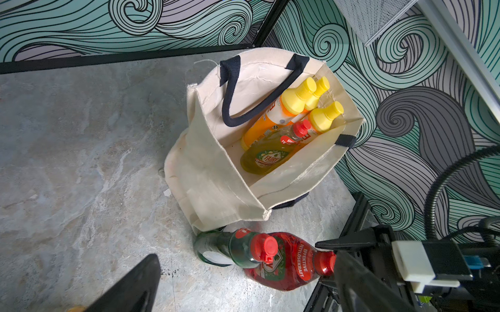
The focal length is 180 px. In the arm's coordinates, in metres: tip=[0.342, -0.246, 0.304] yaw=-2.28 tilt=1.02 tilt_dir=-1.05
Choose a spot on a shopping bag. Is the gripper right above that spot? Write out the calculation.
Shopping bag: pixel (205, 167)
Spot straight below the gripper: (173, 254)
Offset right in the picture: about -0.003 m
Offset up in the picture: about 0.091 m
Picture right, in the arm's axes = (cos(yaw), sin(yaw)) = (cos(-2.28), sin(-2.28)) = (-0.651, -0.759)
Picture up, in the arm's axes = (-sin(yaw), cos(yaw)) = (0.759, -0.651)
Move = offset right * picture right + offset up * picture up = -0.003 * (-0.651, -0.759) + 0.091 * (0.759, -0.651) = (0.071, -0.057) m
Goal = tip + move = (0.342, -0.246) + (0.071, -0.057) = (0.413, -0.303) m
Distance to move = sqrt(0.071^2 + (-0.057)^2) = 0.091 m
Lined up (within 0.02 m)? 0.091 >= 0.02, so no
